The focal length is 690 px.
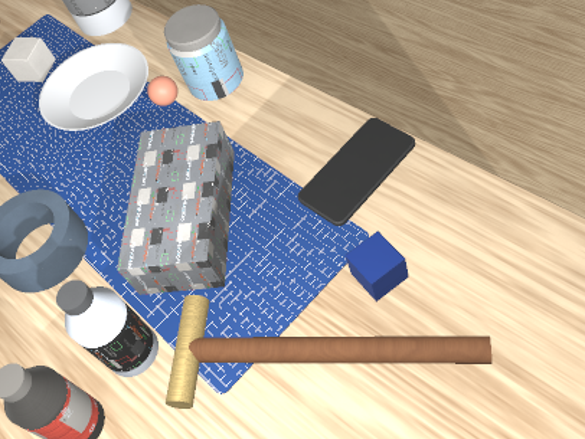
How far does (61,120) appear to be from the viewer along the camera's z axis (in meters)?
0.925

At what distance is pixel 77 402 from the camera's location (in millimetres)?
652

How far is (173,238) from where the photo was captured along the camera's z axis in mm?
722

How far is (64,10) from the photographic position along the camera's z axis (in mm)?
1085

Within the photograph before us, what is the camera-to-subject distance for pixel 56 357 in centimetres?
75.2

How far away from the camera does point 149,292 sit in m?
0.763

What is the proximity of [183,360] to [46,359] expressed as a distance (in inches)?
6.85

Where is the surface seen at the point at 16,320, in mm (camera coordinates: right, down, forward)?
(-315, 115, 789)

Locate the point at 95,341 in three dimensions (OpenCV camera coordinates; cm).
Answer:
(-18.2, 11.3, 64.3)

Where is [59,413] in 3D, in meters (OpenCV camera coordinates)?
(-0.210, 0.175, 0.629)

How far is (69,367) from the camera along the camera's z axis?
742mm

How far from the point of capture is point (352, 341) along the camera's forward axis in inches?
25.92

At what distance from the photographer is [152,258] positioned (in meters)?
0.714
